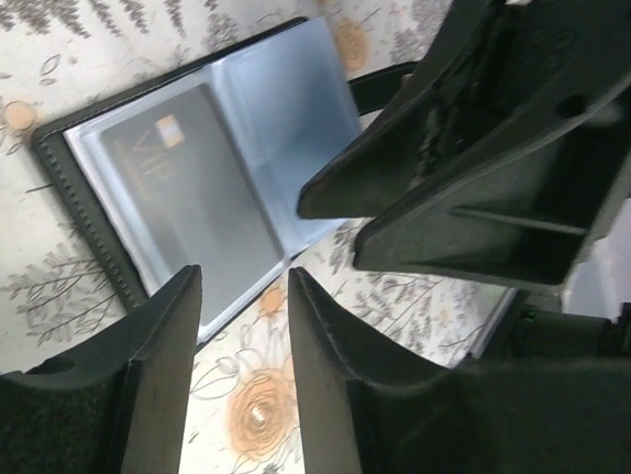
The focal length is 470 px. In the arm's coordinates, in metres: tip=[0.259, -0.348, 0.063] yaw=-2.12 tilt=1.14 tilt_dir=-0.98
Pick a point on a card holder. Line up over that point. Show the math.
Card holder: pixel (179, 163)
Spot straight below the gripper: (156, 271)
Offset right in the picture ≈ 0.006 m
Offset up in the picture ≈ 0.044 m
Picture right, in the arm's axes = (cos(yaw), sin(yaw)) = (cos(-2.12), sin(-2.12)) = (-0.522, -0.853)
Picture up, in the arm's axes = (-sin(yaw), cos(yaw)) = (0.853, -0.522)
Move = offset right × picture right + offset up × picture up = 0.006 × (-0.522, -0.853) + 0.044 × (0.853, -0.522) = (0.034, -0.028) m
Target = tip + move = (0.259, -0.348) + (0.034, -0.028) = (0.293, -0.376) m
Length of the move = √(0.034² + (-0.028)²) = 0.044 m
Lined up to begin with (within 0.02 m)? 0.044 ≥ 0.02, so no
